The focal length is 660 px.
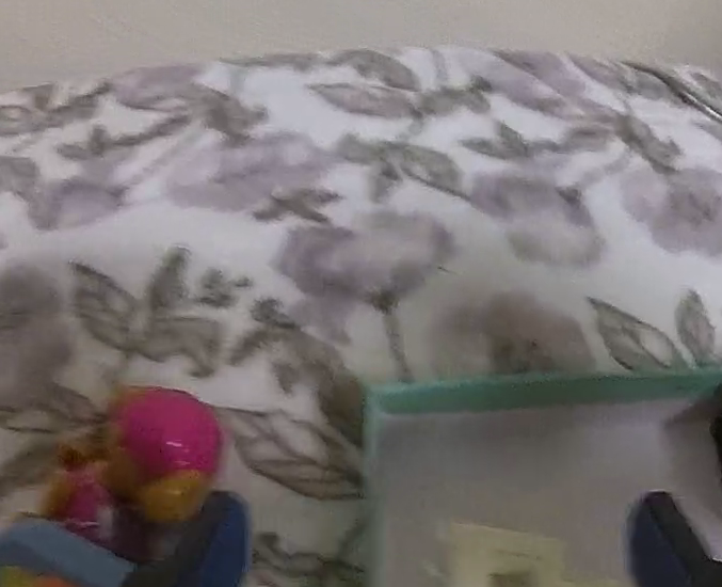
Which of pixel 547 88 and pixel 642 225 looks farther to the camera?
pixel 547 88

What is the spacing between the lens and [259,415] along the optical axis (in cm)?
22.8

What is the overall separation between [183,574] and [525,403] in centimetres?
14.1

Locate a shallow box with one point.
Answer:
[380,560]

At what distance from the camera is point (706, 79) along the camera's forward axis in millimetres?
349

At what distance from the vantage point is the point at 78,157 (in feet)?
1.051

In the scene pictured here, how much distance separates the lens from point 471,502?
0.202m

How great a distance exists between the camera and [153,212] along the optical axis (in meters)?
0.287

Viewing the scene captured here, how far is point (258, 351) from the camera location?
0.242 metres

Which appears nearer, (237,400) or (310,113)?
(237,400)

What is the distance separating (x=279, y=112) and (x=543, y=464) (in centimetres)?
21.9

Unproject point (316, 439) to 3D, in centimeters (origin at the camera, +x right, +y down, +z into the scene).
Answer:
(-1.6, 5.0, 22.2)

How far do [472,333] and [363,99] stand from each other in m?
0.152

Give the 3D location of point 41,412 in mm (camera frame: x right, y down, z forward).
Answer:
(-126, 44, 231)

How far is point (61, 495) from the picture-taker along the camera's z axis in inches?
7.42

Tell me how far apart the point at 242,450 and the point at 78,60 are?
11.26 inches

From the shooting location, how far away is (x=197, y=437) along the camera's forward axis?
0.631 ft

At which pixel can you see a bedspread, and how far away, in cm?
(332,155), 30.7 cm

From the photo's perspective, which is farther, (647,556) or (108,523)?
(108,523)
